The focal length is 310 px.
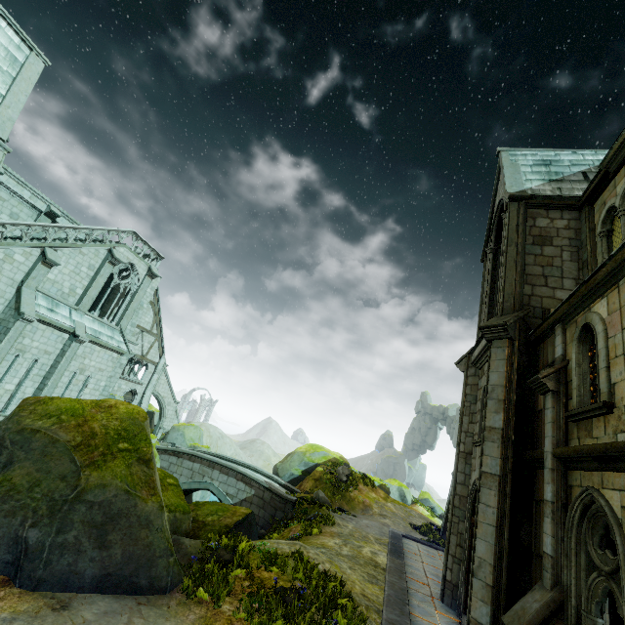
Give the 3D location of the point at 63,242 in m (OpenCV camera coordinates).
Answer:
(-14.68, -4.12, 18.45)

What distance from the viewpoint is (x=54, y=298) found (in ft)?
59.2

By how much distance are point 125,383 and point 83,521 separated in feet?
79.0

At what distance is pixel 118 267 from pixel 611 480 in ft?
84.4

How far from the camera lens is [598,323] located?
6.58 meters

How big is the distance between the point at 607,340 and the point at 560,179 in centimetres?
1005

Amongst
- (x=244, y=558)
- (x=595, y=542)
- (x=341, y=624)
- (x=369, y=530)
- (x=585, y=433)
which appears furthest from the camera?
(x=369, y=530)

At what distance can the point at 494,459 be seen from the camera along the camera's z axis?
8492 mm

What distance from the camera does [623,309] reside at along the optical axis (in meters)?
5.91

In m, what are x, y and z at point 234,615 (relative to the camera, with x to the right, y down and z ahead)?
(-1.66, 6.47, 6.67)

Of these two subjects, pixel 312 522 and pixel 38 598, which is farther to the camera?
pixel 312 522

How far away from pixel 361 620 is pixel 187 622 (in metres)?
3.91

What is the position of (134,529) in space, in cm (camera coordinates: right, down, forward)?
(-416, 508, 730)

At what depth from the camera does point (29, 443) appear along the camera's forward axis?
25.3 ft

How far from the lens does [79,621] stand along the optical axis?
18.2 feet

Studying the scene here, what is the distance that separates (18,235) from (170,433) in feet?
61.2

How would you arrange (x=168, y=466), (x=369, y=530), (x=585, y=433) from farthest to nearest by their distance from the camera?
1. (x=168, y=466)
2. (x=369, y=530)
3. (x=585, y=433)

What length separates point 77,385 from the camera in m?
19.5

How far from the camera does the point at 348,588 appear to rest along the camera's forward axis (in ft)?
30.5

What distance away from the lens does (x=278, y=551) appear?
31.4 feet

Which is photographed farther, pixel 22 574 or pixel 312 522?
pixel 312 522

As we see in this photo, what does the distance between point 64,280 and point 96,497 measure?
651 inches

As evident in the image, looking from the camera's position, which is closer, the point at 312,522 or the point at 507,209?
the point at 507,209
